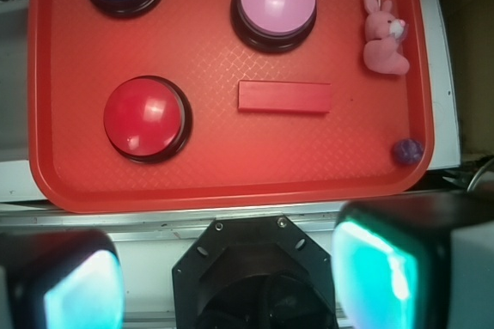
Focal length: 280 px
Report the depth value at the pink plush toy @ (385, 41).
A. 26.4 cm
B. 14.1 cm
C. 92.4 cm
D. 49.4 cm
A
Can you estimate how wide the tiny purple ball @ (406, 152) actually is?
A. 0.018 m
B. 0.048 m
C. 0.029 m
C
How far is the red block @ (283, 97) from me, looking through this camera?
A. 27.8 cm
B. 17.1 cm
A
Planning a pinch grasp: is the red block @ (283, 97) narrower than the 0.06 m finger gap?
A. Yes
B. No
A
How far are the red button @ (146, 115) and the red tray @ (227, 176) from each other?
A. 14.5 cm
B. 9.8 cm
B
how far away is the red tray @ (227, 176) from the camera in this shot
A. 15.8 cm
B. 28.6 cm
B
